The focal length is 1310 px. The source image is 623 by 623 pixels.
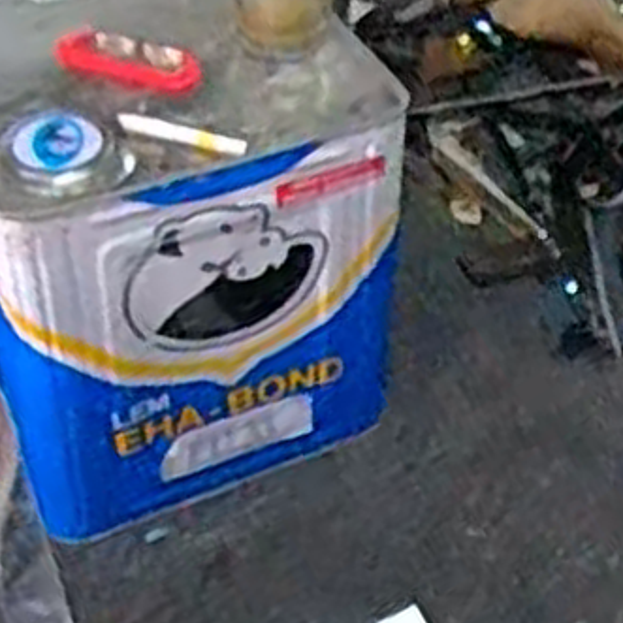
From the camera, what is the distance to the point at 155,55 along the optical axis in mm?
735

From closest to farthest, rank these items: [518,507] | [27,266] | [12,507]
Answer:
[12,507] < [27,266] < [518,507]

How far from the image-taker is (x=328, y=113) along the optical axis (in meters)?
0.723

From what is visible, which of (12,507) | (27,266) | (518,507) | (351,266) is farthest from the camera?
(518,507)

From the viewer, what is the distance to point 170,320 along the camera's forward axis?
729 millimetres

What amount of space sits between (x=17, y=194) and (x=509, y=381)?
1.283 feet

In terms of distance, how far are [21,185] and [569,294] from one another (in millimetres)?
447

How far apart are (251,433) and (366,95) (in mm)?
227

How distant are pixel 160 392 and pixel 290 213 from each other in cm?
13.5

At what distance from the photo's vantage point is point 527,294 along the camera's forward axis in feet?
3.165

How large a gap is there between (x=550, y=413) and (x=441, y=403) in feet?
0.249

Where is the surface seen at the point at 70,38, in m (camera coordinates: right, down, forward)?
(-0.133, -0.152, 0.745)

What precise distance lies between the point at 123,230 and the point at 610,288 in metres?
0.437

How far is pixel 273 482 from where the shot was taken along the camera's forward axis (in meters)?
0.845

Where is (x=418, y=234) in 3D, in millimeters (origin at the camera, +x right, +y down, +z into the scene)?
(83, -60, 1011)

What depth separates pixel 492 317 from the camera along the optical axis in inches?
37.39

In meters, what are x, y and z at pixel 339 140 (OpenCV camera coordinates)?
(0.015, -0.091, 0.698)

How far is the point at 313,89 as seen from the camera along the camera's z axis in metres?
0.729

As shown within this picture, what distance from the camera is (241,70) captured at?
731 millimetres

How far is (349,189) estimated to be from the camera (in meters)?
0.720

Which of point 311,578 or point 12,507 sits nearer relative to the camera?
point 12,507

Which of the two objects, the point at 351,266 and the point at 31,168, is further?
the point at 351,266

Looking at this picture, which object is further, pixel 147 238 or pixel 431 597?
pixel 431 597
